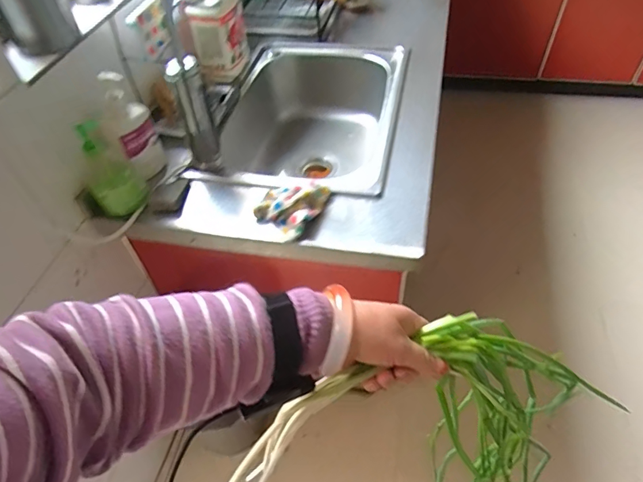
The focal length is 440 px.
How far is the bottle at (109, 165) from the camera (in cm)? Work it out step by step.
Edges: (75, 125), (141, 205)
Actual span ≈ 17.4 cm
Apparent span = √((141 − 75)² + (205 − 125)²) = 104 px
Depth = focal length × actual span / apparent span = 440 × 17.4 / 104 = 73.6 cm
